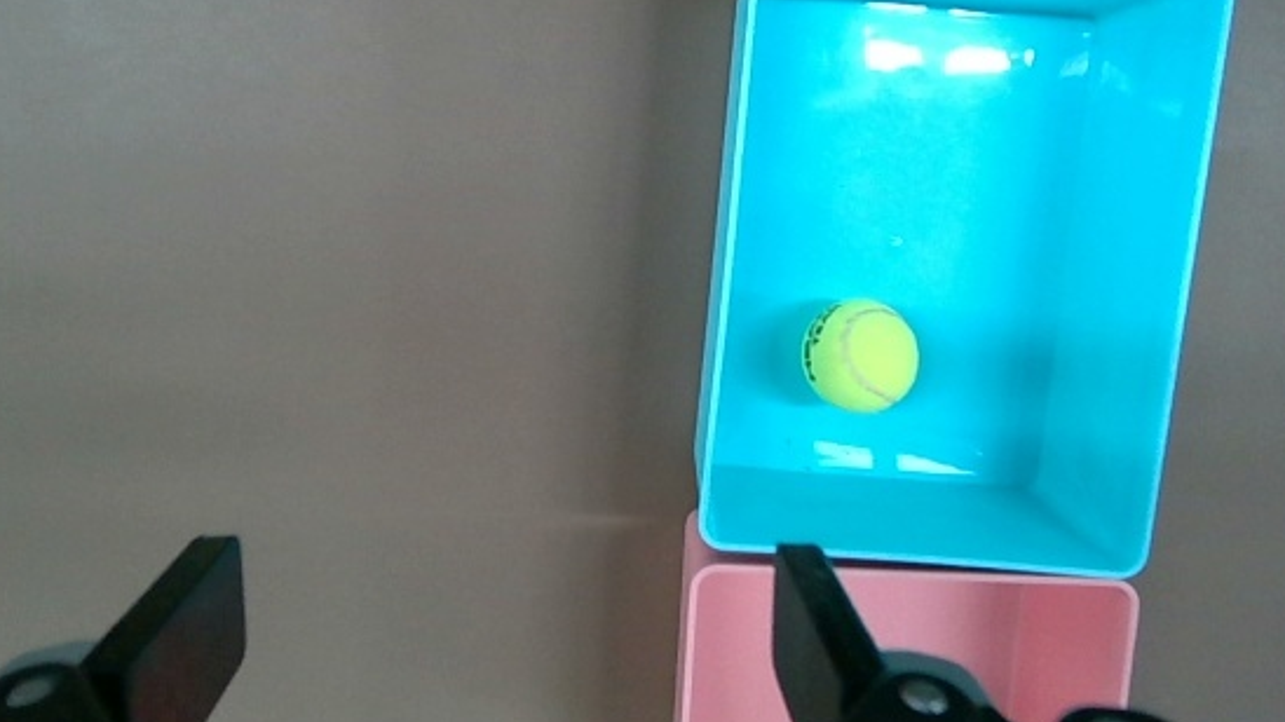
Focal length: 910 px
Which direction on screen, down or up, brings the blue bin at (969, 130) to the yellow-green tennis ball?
Down
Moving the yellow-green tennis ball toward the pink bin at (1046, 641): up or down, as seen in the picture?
Down
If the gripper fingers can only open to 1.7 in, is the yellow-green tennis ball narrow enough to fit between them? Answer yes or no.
No
